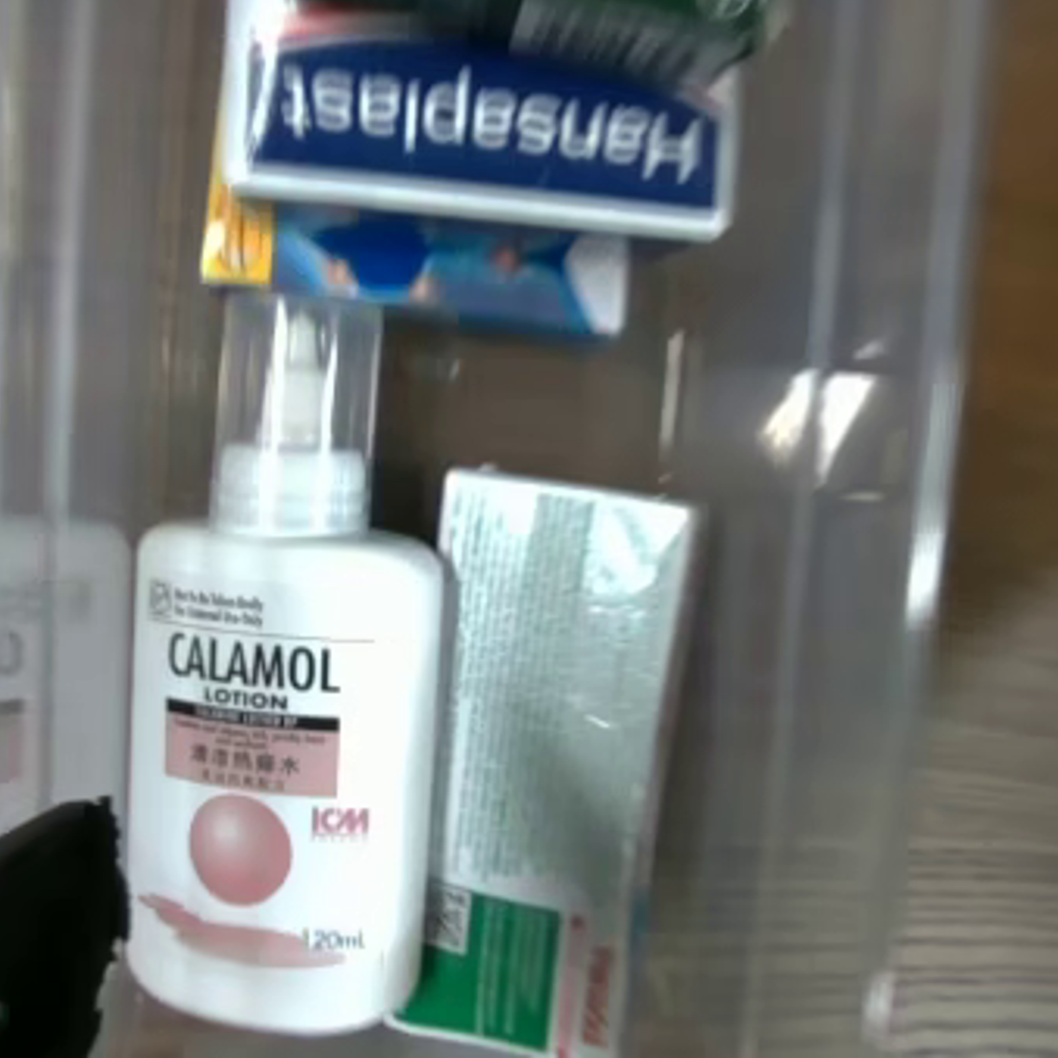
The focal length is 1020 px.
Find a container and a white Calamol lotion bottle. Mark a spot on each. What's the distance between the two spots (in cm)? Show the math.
Container: pixel (772, 391), depth: about 25.2 cm
White Calamol lotion bottle: pixel (285, 669), depth: about 18.4 cm
Gap across the image: about 11.5 cm
Depth gap = 25.2 - 18.4 = 6.8 cm
Straight-line distance = sqrt(gap across the image^2 + depth gap^2) = sqrt(11.5^2 + 6.8^2) = 13.4 cm
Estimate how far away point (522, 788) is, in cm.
20.4
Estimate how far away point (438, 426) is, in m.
0.23
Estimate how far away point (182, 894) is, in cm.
18.8
